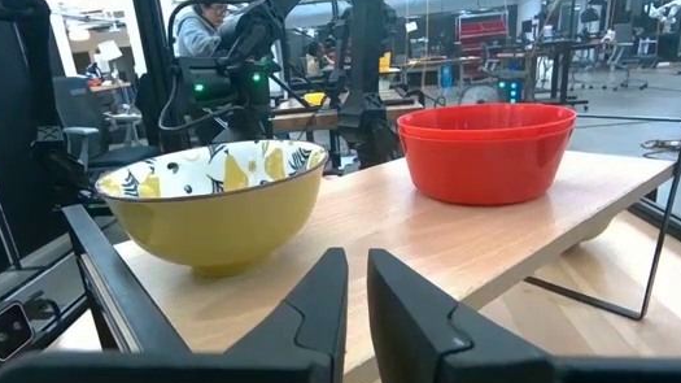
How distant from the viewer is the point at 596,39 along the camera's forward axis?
3875 mm

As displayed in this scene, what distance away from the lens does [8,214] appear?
218.4 cm

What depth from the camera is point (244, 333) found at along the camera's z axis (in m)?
0.169

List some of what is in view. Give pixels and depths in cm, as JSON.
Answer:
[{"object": "red bowl", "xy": [487, 149], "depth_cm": 26.3}, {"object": "patterned yellow bowl", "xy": [213, 201], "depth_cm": 16.8}]

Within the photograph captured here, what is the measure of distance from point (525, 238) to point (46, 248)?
2.907 meters

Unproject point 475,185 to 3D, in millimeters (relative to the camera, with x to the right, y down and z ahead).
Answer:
(87, -4, 278)

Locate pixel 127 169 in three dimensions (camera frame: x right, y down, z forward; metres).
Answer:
(-0.121, -0.012, 0.233)

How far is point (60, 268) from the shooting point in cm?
223.7

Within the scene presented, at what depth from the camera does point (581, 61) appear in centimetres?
392.2

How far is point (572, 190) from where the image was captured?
0.298 meters

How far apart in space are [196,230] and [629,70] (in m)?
4.667

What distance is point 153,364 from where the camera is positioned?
3.3 centimetres

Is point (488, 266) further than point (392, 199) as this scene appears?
No

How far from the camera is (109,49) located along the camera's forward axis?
3.312m

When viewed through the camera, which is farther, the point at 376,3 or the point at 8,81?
the point at 8,81

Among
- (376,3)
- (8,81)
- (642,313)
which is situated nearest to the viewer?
(642,313)

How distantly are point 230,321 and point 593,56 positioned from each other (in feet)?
14.938

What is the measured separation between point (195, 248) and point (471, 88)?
4.149 meters
